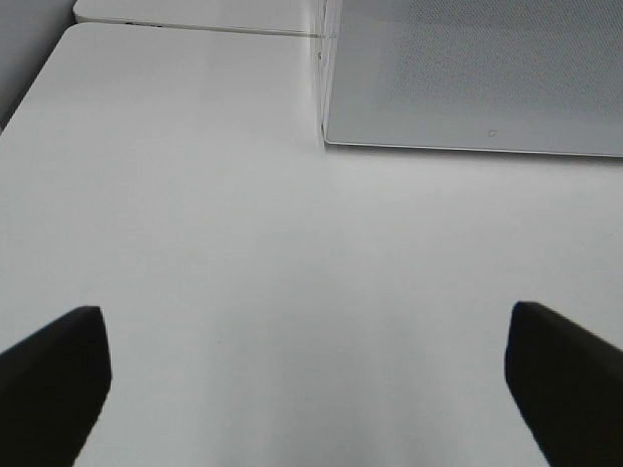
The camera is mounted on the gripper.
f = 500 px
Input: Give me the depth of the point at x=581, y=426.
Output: around 9.6 centimetres
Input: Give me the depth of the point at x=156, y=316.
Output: around 38.7 centimetres
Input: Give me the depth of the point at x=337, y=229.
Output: around 44.9 centimetres
